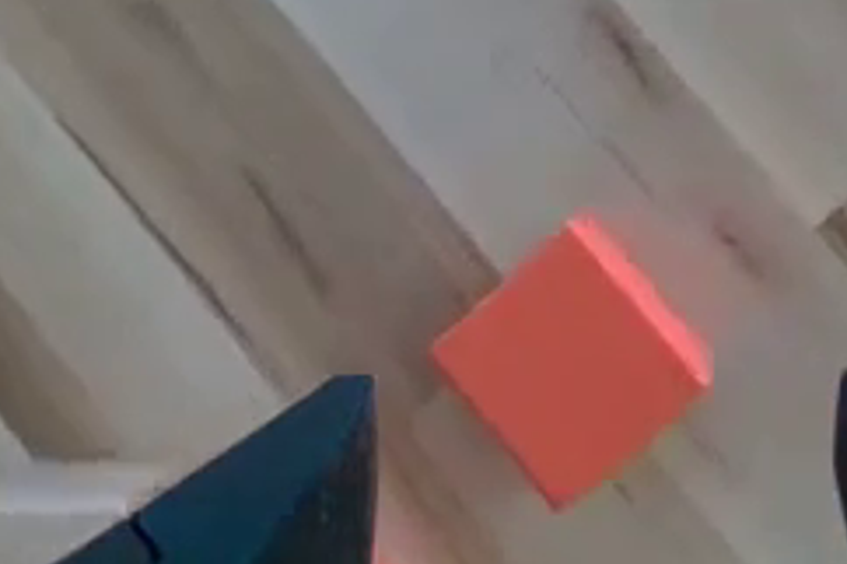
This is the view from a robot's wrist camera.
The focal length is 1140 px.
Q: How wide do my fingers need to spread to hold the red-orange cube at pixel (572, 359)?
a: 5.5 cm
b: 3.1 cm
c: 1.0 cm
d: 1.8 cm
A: b: 3.1 cm
